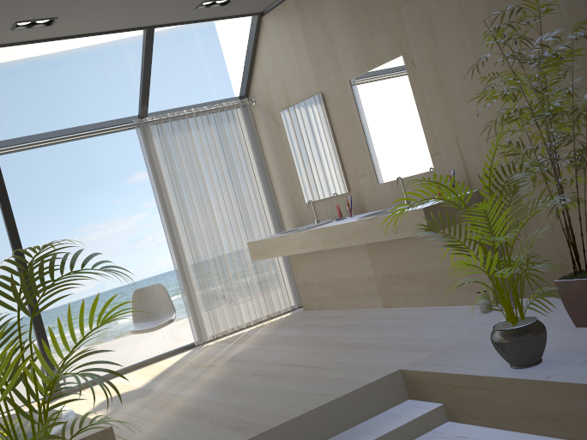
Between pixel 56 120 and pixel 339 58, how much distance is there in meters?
11.7

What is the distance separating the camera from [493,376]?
3.66 m

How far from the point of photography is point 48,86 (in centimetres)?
1633

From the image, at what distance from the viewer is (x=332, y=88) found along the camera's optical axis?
6277 millimetres

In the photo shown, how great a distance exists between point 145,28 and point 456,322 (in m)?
3.42

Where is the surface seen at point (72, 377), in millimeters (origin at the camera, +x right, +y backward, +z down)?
(-4713, -16099, 3366)

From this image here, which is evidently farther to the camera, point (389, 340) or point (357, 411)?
point (389, 340)

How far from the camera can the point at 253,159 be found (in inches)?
285

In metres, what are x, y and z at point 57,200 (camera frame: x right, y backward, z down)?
(-5.11, -16.24, -0.43)

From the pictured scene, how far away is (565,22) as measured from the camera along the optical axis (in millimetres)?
4407

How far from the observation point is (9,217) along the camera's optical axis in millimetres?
6092

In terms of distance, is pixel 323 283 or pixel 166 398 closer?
pixel 166 398

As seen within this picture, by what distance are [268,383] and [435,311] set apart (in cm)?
147

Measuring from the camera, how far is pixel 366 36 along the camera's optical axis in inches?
228

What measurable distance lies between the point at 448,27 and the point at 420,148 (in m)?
0.93

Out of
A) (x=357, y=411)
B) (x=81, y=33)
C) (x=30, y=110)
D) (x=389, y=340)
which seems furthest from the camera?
(x=30, y=110)

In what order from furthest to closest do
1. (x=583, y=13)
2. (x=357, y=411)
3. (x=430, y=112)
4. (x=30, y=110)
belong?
1. (x=30, y=110)
2. (x=430, y=112)
3. (x=583, y=13)
4. (x=357, y=411)

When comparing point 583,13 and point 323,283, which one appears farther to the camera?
point 323,283

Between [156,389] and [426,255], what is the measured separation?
2190 millimetres

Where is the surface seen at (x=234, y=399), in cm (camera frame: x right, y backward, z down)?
(-35, -455, 107)

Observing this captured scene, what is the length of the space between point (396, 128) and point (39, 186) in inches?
476

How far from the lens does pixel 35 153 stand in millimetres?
16145

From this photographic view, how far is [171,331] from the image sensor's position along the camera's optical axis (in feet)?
55.4
